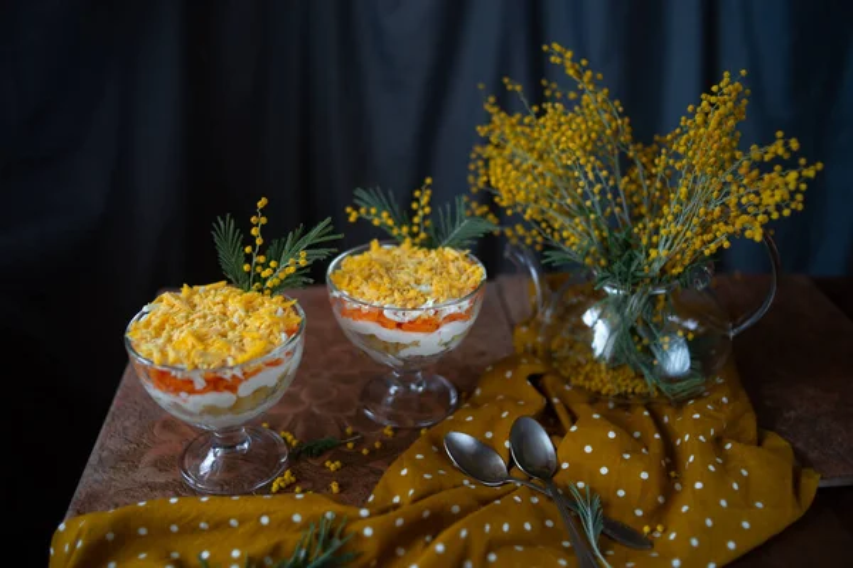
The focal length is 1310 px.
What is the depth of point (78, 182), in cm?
105.2
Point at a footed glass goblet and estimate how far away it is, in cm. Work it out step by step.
Pixel: (226, 413)
Opposite edges: (145, 311), (250, 492)
Apparent size = √((250 − 145)² + (492 − 311)²) = 209 px
True size ≈ 11.8 cm
Depth = focal length × true size / apparent size = 1310 × 11.8 / 209 = 74.0 cm
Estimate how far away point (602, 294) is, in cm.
85.6
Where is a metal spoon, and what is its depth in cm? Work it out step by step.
Pixel: (499, 476)
Opposite edges: (444, 442), (650, 547)
Apparent size = √((650 − 444)² + (547 − 442)²) = 231 px
True size ≈ 13.7 cm
Depth = focal length × true size / apparent size = 1310 × 13.7 / 231 = 77.7 cm
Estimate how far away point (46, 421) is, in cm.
107.8
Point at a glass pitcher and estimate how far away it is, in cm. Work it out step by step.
Pixel: (634, 330)
Opposite edges: (521, 327), (757, 321)
Apparent size = √((757 − 521)² + (327 − 321)²) = 236 px
True size ≈ 15.3 cm
Depth = focal length × true size / apparent size = 1310 × 15.3 / 236 = 84.9 cm
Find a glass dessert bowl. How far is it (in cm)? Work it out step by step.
Pixel: (221, 378)
Opposite edges: (202, 287), (242, 493)
Apparent size = √((242 − 202)² + (493 − 287)²) = 210 px
True size ≈ 11.9 cm
Depth = focal length × true size / apparent size = 1310 × 11.9 / 210 = 74.2 cm
